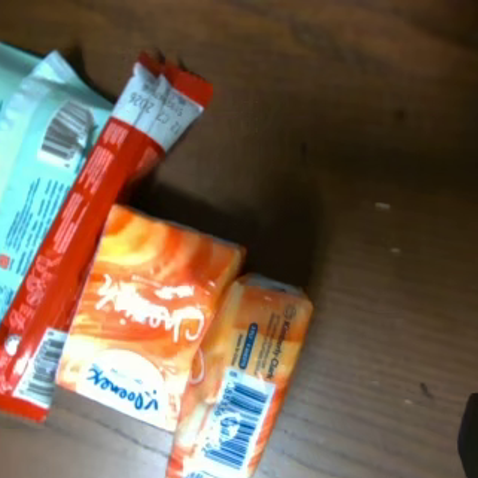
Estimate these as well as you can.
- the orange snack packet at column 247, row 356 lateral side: Right.
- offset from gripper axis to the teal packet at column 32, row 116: Left: 7.1 cm, up: 4.5 cm.
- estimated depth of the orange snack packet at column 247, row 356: 14.5 cm.
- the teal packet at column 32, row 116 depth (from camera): 19.1 cm.
